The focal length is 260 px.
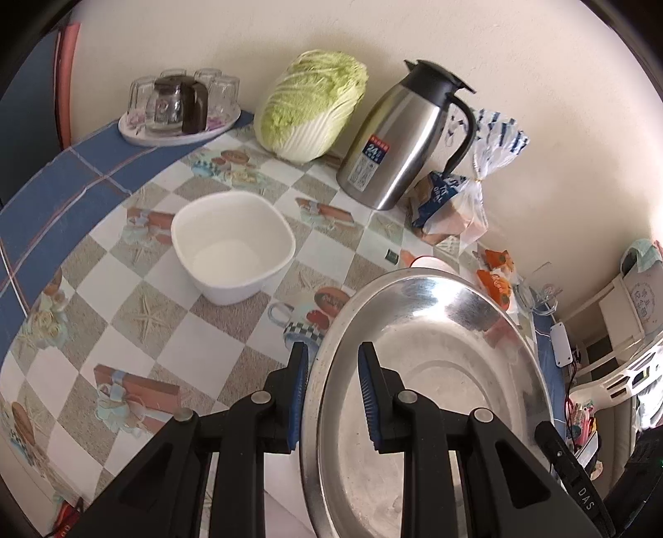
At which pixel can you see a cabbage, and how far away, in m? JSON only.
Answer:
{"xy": [311, 108], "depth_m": 0.306}

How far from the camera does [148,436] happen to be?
0.476 feet

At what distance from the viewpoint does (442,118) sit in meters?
0.308

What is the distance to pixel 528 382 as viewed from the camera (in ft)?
0.552

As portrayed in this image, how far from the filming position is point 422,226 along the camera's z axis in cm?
41.5

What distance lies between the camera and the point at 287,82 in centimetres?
28.5

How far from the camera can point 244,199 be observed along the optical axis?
248mm

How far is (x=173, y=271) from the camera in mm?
236

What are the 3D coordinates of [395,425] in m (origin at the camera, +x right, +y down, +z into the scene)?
(0.020, 0.044, 0.069)

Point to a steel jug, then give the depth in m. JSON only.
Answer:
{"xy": [406, 137], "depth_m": 0.329}

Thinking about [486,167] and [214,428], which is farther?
[486,167]

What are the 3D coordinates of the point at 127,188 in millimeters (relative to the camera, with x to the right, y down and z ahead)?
(-289, -136, 257)

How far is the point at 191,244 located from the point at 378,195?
1.011ft

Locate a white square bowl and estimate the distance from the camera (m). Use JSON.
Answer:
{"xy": [232, 244], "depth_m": 0.281}

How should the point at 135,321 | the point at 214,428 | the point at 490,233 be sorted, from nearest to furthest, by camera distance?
the point at 214,428 → the point at 135,321 → the point at 490,233

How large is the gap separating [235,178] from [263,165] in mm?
64

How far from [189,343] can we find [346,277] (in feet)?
0.657

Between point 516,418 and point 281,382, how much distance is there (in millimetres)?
212

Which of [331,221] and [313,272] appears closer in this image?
[313,272]

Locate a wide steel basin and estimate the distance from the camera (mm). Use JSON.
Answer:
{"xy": [435, 373], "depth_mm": 156}

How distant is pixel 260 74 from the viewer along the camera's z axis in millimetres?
405
